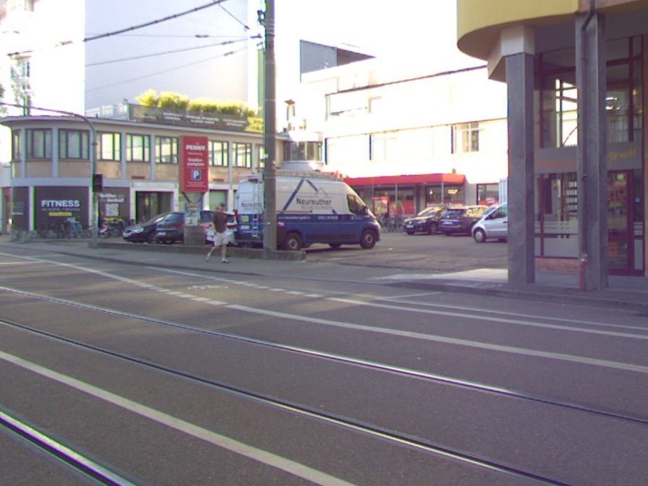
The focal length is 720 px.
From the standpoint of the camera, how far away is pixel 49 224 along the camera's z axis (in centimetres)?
4209

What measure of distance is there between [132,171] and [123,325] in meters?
33.6

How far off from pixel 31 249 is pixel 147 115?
978 centimetres

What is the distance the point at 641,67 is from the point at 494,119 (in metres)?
23.4

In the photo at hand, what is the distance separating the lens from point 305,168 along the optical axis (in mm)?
52431

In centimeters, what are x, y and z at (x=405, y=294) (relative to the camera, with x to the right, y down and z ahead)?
(182, 112, 1586)

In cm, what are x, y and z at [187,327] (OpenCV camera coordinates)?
(-201, 123, 1152)

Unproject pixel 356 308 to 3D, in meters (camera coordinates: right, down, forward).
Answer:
(0.67, 1.23, 14.04)

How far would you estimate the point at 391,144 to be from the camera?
151ft

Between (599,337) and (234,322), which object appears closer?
(599,337)

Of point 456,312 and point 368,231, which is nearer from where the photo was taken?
point 456,312

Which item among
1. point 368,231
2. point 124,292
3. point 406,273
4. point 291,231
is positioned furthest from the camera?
point 368,231

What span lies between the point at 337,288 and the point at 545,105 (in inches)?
269

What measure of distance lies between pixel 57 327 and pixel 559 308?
8.32m

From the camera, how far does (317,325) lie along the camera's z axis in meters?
11.6

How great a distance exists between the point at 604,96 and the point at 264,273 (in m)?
13.3

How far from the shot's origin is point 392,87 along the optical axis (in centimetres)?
4500

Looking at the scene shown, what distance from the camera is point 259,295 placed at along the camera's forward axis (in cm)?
1722

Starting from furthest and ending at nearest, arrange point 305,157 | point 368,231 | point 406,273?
1. point 305,157
2. point 368,231
3. point 406,273

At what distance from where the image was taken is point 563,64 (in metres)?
16.0

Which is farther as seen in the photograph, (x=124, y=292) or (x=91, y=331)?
(x=124, y=292)

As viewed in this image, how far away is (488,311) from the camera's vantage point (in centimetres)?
1335

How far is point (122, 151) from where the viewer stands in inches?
1721
